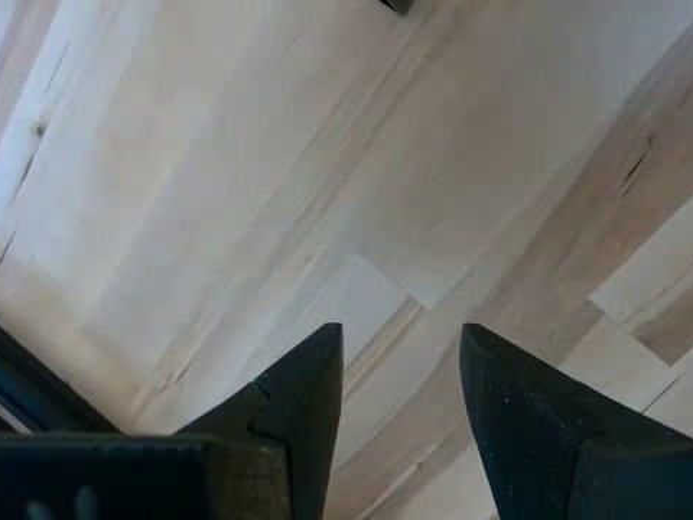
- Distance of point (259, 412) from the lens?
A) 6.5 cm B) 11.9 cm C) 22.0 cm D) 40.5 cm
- A
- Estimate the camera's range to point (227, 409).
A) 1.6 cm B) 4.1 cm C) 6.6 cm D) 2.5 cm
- C
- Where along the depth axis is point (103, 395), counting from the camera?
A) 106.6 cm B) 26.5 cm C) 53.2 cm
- B
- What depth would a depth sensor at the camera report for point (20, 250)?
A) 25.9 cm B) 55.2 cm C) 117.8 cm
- A
